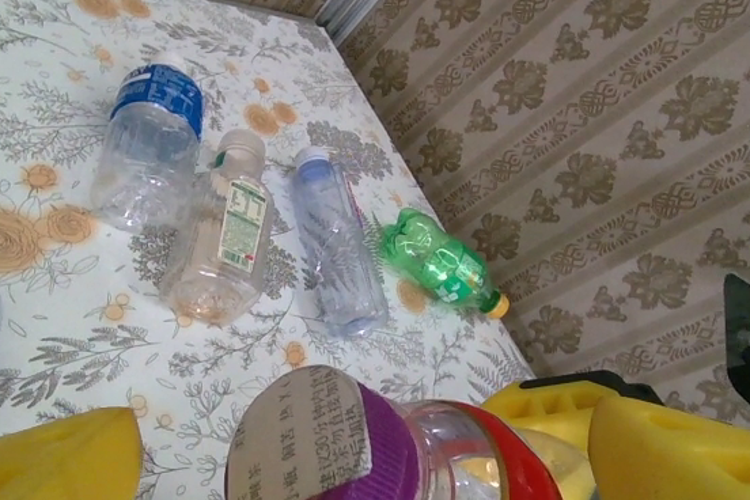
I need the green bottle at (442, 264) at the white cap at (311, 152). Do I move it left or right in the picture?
Left
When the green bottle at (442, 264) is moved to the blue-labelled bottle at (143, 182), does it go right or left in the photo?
Left
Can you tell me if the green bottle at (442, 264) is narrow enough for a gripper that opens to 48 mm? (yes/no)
No
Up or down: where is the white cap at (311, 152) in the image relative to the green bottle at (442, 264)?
Up
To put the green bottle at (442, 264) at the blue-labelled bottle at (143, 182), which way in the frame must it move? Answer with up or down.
Up
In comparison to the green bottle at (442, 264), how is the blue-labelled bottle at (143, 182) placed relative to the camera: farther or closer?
Closer
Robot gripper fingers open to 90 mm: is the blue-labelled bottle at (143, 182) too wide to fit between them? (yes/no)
No
